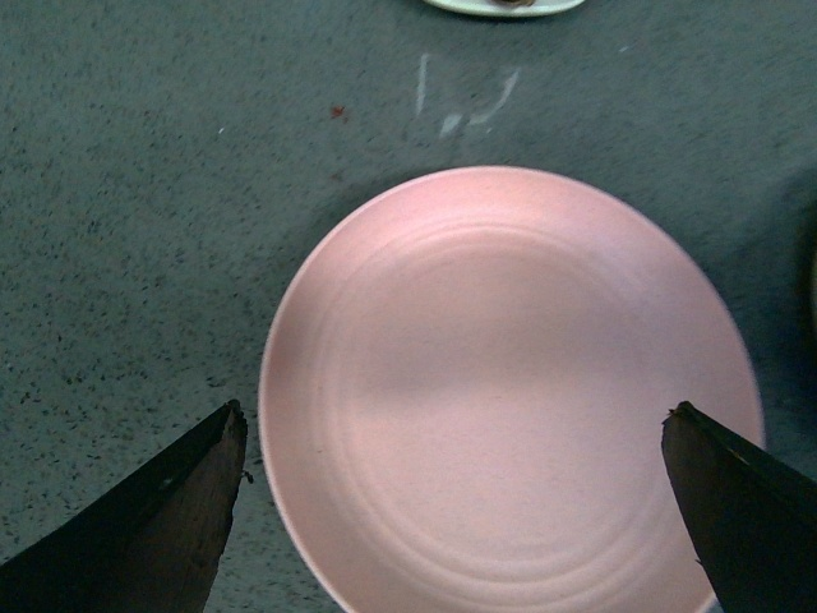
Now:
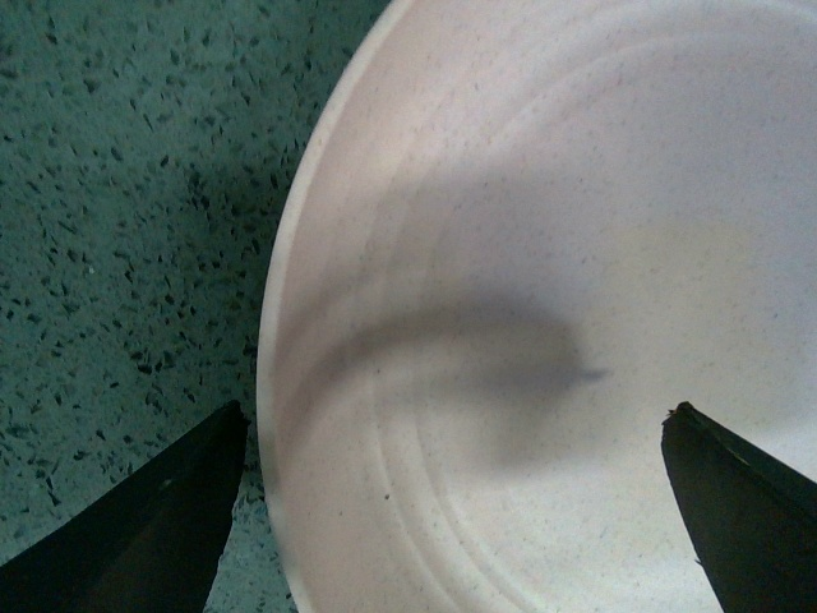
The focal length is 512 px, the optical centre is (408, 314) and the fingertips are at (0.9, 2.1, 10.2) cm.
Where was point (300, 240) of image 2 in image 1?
[285, 317]
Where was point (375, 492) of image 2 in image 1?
[313, 447]
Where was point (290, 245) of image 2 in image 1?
[281, 320]
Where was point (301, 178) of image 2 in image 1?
[290, 286]
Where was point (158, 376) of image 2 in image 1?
[217, 389]
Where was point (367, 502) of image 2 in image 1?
[308, 452]
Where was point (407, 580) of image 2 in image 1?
[327, 498]
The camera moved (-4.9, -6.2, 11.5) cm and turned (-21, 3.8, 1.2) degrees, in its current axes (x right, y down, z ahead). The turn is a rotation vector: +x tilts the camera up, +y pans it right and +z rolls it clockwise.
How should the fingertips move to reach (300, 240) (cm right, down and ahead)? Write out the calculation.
In image 1: (285, 317)
Lens distortion: small
With the camera's turn undone = (285, 317) rotated by (21, -3.8, -1.2) degrees = (236, 122)
Disparity in y = 122 − 240 = -118 px
Pixels from centre = 122 − 314 = -192 px
Depth = (focal length × move down − pixels from centre × move ahead) ÷ disparity = (512 × (-6.2) − (-192) × 11.5) ÷ (-118) = (-3174.4 − (-2208)) ÷ (-118) = -966.4 ÷ (-118) = 8.2 cm
Right of the camera = (x − centre x) × depth ÷ focal length = (300 − 408) × 8.2 ÷ 512 = -1.7 cm
Down from the camera = (y − centre y) × depth ÷ focal length = (240 − 314) × 8.2 ÷ 512 = -1.2 cm
Offset = (right, down, depth) − fingertips = (-1.7, -1.2, 8.2) − (0.9, 2.1, 10.2) = (-2.6, -3.3, -2.0) cm
Is that point where the fingertips would close? no
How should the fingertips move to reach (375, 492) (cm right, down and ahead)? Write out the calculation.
In image 1: (313, 447)
Lens distortion: small
With the camera's turn undone = (313, 447) rotated by (21, -3.8, -1.2) degrees = (281, 259)
Disparity in y = 259 − 492 = -233 px
Pixels from centre = 259 − 314 = -55 px
Depth = (focal length × move down − pixels from centre × move ahead) ÷ disparity = (512 × (-6.2) − (-55) × 11.5) ÷ (-233) = (-3174.4 − (-632.5)) ÷ (-233) = -2541.9 ÷ (-233) = 10.9 cm
Right of the camera = (x − centre x) × depth ÷ focal length = (375 − 408) × 10.9 ÷ 512 = -0.7 cm
Down from the camera = (y − centre y) × depth ÷ focal length = (492 − 314) × 10.9 ÷ 512 = 3.8 cm
Offset = (right, down, depth) − fingertips = (-0.7, 3.8, 10.9) − (0.9, 2.1, 10.2) = (-1.6, 1.7, 0.7) cm
Is that point where the fingertips would close? no
